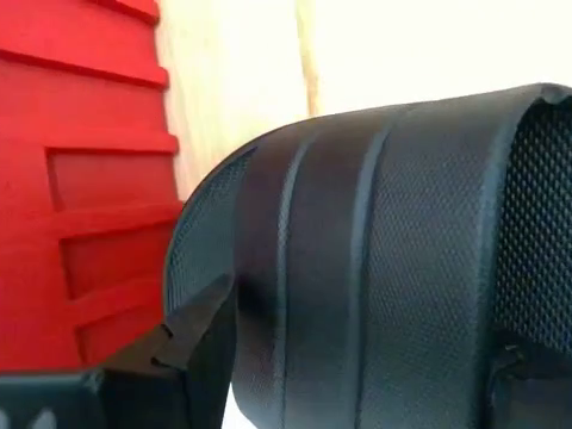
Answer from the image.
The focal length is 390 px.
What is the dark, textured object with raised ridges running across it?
A slide sandal, it seems
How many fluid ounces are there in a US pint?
There are 16 US fluid ounces in a US pint.
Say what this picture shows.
It shows a close-up of a dark, textured slide-style sandal next to a red plastic object on a pale, wood-like surface, with black gripper parts at the bottom edge.
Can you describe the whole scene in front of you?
A dark, textured item that looks like a slide sandal fills much of my view, with raised ridges across its broad strap. To the left is a red plastic object with recessed panels, and behind them is a pale, wood-like surface that is brightly lit. Parts of my black gripper show along the bottom.
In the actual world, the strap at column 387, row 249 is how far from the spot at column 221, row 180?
about 0.058 metres
